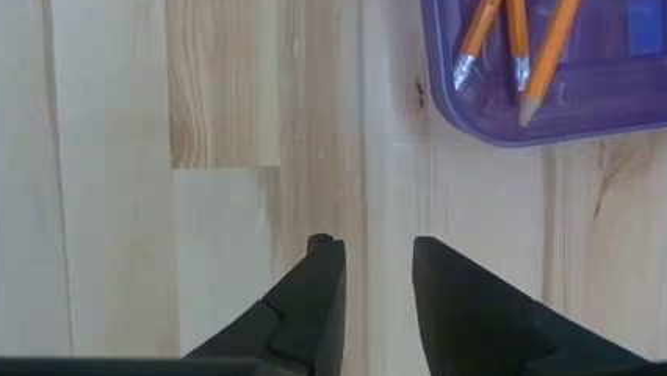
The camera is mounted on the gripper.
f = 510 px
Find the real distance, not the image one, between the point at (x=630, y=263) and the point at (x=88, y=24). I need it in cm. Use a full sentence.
The distance separating the point at (x=630, y=263) and the point at (x=88, y=24) is roughly 24.8 cm.
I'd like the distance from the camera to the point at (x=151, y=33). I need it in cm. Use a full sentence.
The point at (x=151, y=33) is at a depth of 19.7 cm.
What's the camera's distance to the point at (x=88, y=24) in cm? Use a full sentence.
The depth of the point at (x=88, y=24) is 19.5 cm.
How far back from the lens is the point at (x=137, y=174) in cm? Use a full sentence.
The point at (x=137, y=174) appears at a camera distance of 20.4 cm.
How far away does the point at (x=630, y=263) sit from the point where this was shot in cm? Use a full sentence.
The depth of the point at (x=630, y=263) is 22.5 cm.
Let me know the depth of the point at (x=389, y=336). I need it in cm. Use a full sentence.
In camera coordinates, the point at (x=389, y=336) has a depth of 22.0 cm.
